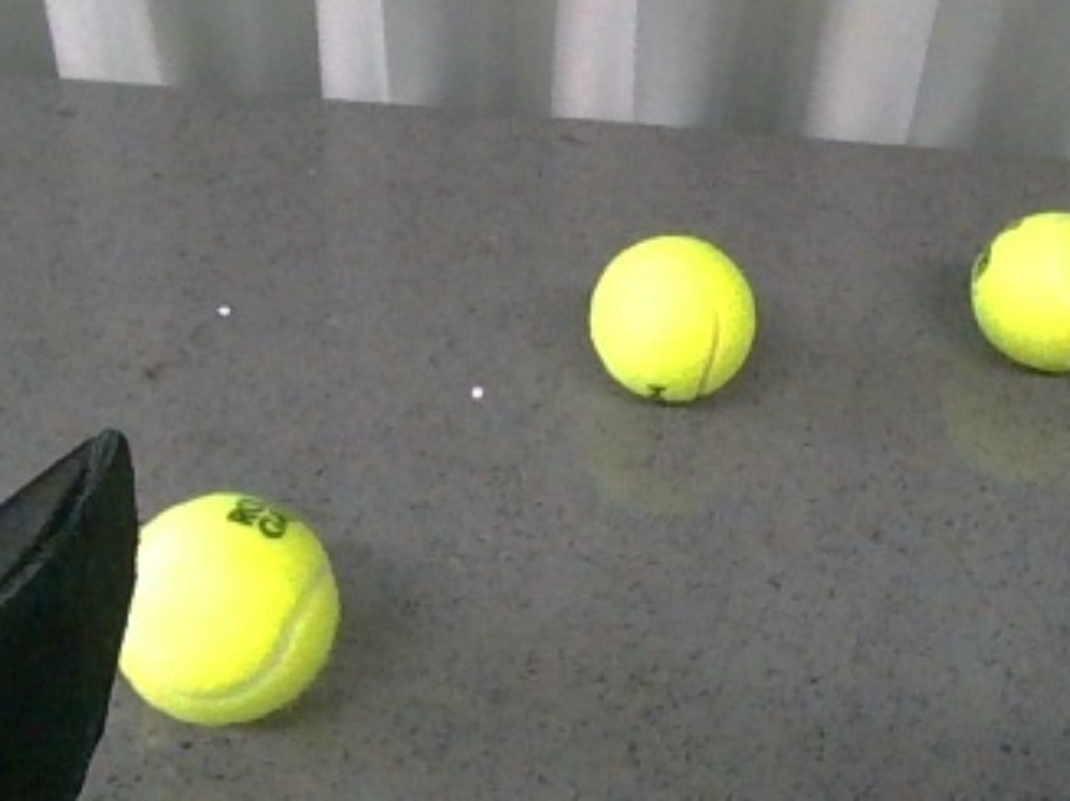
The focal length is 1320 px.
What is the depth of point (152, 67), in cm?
75.5
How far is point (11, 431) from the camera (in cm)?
49.8
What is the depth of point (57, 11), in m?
0.744
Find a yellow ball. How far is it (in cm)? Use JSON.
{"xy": [231, 608], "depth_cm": 36.2}
